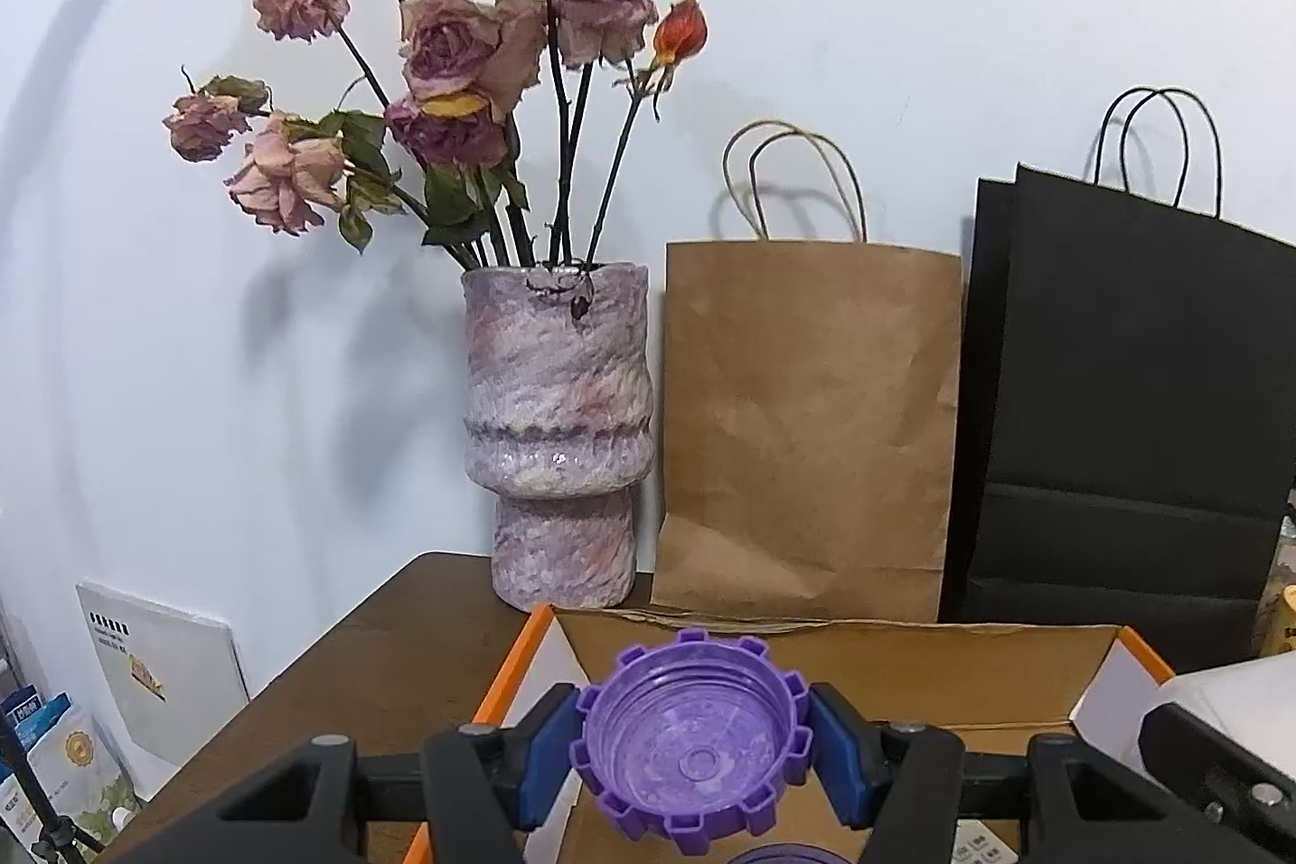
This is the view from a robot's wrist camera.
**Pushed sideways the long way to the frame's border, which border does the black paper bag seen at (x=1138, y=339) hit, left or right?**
left

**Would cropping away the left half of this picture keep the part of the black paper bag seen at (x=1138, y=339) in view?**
yes

